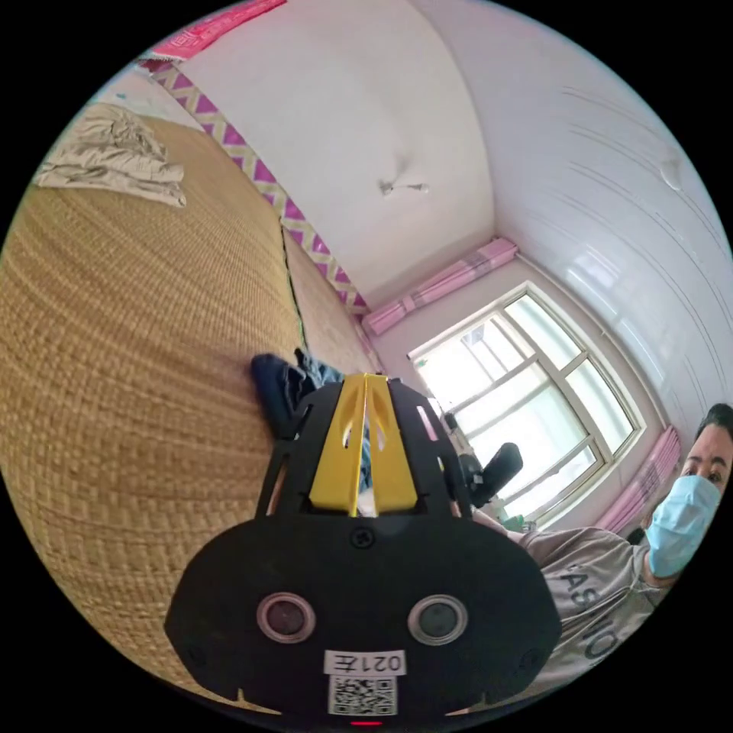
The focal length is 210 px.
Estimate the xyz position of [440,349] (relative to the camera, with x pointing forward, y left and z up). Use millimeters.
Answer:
(3490, -1191, 412)

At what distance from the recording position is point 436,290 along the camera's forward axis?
343.2 cm

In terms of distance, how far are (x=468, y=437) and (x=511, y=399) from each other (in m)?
0.872

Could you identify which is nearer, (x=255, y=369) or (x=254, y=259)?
(x=255, y=369)

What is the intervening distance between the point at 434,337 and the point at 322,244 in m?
2.221

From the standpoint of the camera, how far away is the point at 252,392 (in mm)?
409

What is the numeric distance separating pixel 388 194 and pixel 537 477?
171.89 inches

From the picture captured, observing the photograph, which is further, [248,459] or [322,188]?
[322,188]

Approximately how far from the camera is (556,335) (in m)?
2.755

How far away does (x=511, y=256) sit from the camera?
3187mm

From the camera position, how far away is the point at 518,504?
7.124ft

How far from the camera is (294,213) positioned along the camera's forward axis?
7.003 ft

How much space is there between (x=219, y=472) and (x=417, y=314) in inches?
147.24

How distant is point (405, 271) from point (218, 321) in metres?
3.667

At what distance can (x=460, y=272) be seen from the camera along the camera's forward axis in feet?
10.818

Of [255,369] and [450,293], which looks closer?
[255,369]

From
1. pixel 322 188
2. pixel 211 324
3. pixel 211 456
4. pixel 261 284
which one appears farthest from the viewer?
pixel 322 188

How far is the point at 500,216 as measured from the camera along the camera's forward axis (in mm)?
2871

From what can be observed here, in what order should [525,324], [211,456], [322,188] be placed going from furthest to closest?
[525,324]
[322,188]
[211,456]

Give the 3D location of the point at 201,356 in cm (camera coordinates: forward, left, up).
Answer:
(31.8, 30.2, 3.0)

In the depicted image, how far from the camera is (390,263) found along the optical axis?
3.298m

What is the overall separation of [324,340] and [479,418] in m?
2.653

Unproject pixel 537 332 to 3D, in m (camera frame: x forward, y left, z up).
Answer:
(2.940, -2.850, 0.698)
